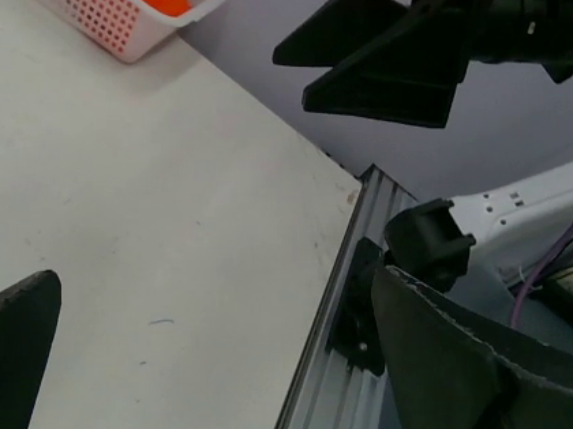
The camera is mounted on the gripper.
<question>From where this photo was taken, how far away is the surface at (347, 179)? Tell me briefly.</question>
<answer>The depth of the surface at (347, 179) is 82.4cm.</answer>
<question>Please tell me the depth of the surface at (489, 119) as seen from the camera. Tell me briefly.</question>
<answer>Along the camera's viewing axis, the surface at (489, 119) is 80.3cm out.</answer>
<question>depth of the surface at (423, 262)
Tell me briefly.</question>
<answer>Seen from the camera, the surface at (423, 262) lies at a depth of 54.5cm.</answer>
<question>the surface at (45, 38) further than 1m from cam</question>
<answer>No</answer>
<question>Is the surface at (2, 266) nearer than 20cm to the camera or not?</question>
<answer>No</answer>
